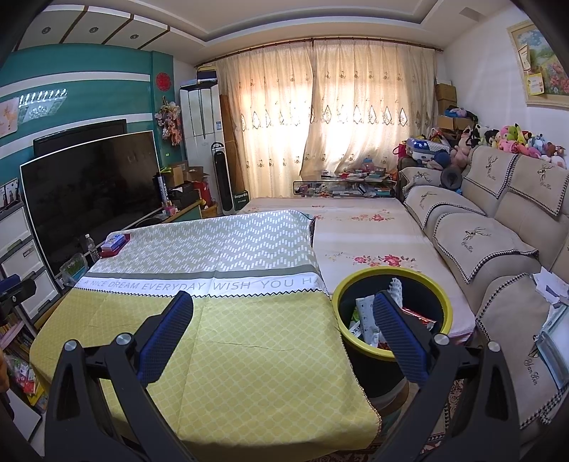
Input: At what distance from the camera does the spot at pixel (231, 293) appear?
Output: Roughly 34.8 cm
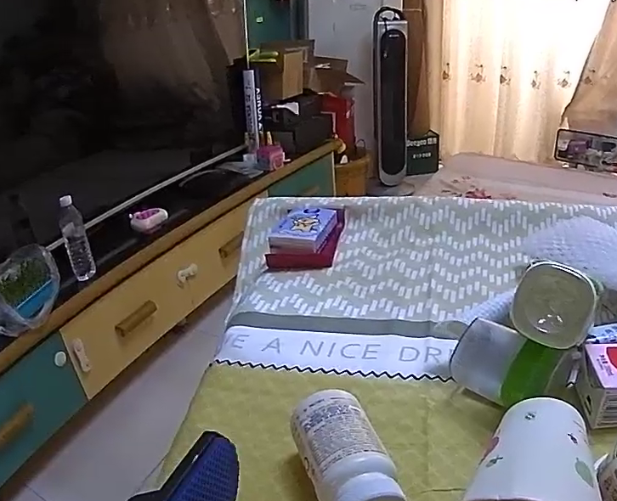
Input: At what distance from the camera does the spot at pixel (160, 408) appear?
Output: Roughly 145.5 cm
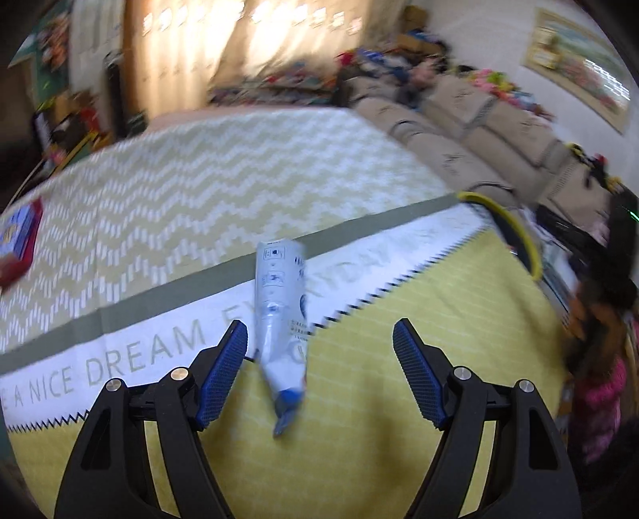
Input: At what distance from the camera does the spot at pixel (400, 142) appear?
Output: Roughly 140.0 cm
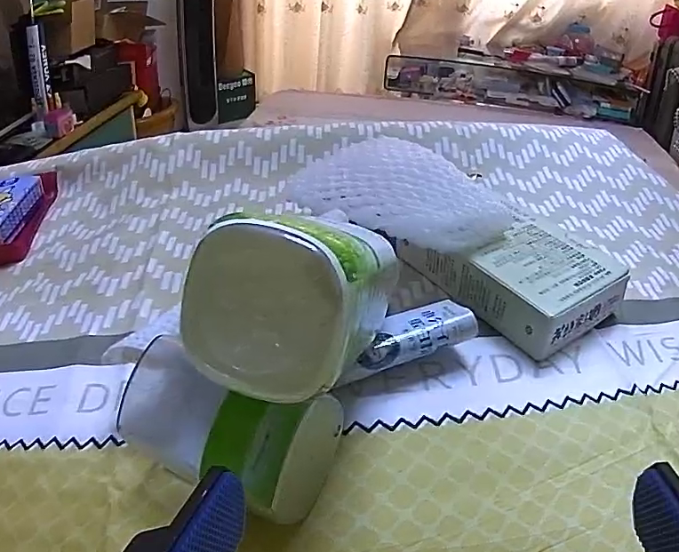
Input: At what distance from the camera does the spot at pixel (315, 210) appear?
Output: Roughly 32.3 cm
